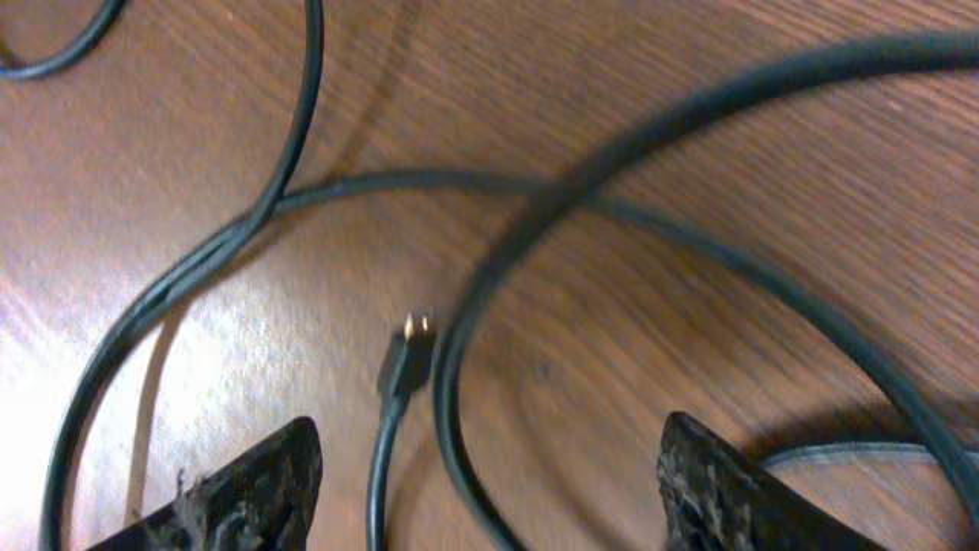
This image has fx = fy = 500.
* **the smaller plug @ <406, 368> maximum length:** 1.1 in
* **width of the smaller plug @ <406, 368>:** 0.6 in
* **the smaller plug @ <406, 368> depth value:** 5.8 in
